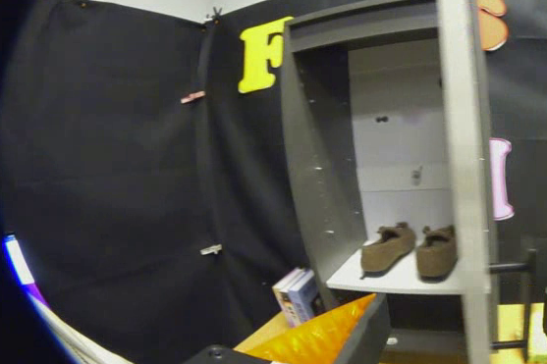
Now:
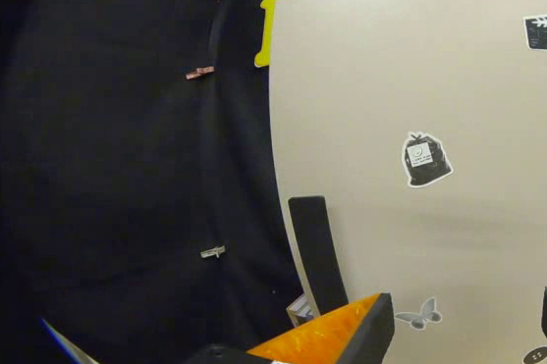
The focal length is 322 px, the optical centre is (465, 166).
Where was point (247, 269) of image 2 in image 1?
[242, 264]
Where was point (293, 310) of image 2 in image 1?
[279, 289]
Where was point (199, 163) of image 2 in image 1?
[197, 175]
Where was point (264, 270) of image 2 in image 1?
[257, 265]
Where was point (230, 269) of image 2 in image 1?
[226, 264]
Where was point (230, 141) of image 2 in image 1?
[222, 156]
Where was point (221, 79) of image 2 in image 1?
[211, 103]
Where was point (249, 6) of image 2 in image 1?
[231, 37]
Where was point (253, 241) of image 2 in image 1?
[246, 240]
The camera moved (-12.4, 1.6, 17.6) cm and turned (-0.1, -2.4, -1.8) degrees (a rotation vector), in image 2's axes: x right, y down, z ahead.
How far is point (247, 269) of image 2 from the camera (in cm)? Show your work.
In image 1: (242, 264)
Lens distortion: too large to triangulate
Depth by eye ≈ 79.7 cm
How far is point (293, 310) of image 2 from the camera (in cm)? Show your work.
In image 1: (279, 289)
Lens distortion: too large to triangulate
Depth by eye ≈ 50.0 cm
